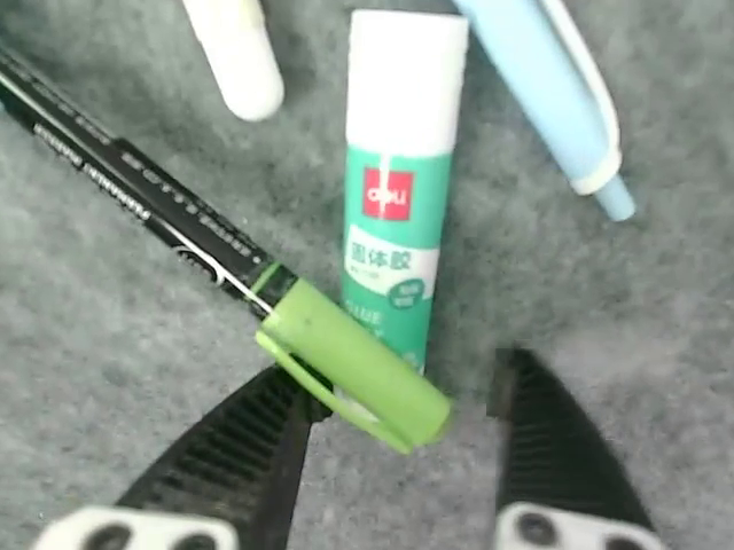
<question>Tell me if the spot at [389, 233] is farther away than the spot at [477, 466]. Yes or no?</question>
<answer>No.</answer>
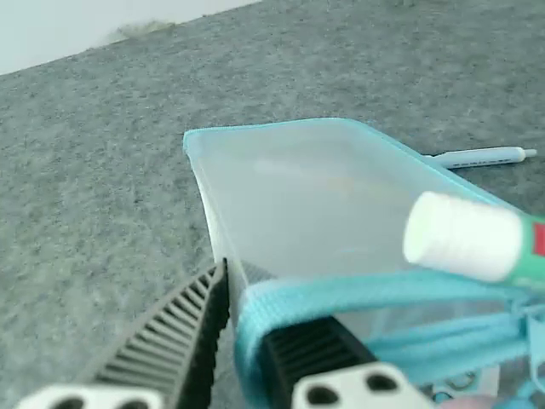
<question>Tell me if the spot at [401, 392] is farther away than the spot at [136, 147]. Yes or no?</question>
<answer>No.</answer>
